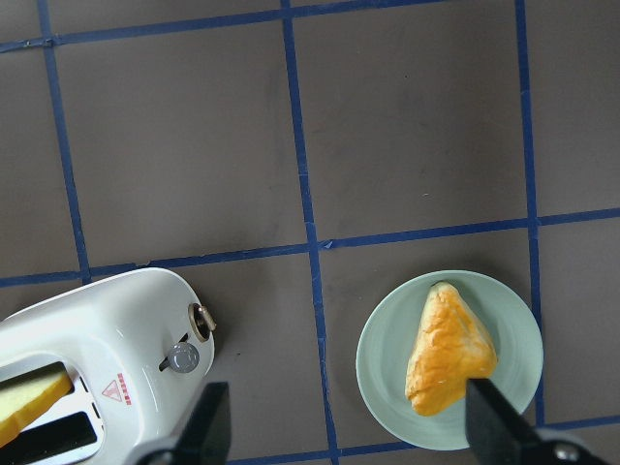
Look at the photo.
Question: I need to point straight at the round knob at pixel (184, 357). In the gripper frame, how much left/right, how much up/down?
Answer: 11.0 centimetres left / 5.9 centimetres down

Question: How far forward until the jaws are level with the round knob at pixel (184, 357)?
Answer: 18.1 centimetres

